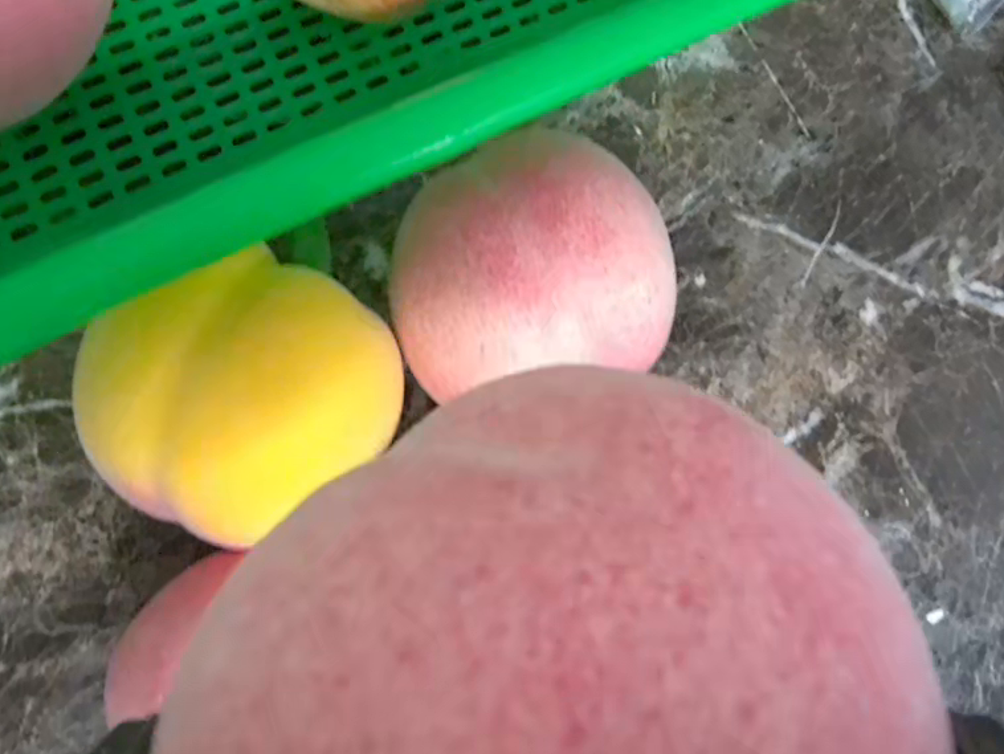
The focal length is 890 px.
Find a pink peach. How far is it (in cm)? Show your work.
Position in the image: (530, 243)
Edges: (390, 280), (668, 236)
Size in pixels = √((668 - 390)² + (280 - 236)²) = 281 px
Actual size ≈ 7.8 cm
Distance = focal length · actual size / size in pixels = 890 · 7.8 / 281 = 24.7 cm
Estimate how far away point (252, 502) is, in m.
0.220
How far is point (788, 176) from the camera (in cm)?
33.8
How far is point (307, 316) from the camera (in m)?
0.227
